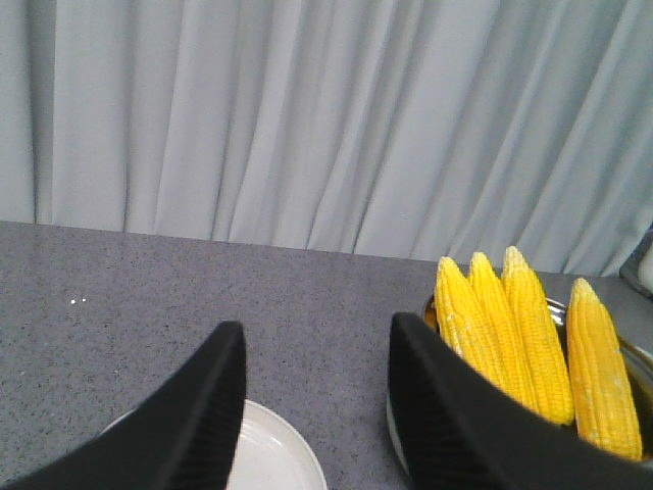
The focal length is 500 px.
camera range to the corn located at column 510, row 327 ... 49.3 cm.
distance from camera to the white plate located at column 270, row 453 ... 45.0 cm.
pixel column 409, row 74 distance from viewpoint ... 75.3 cm.
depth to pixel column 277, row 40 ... 67.5 cm.
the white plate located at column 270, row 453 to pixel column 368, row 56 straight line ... 51.8 cm.
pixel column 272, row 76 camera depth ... 69.3 cm.
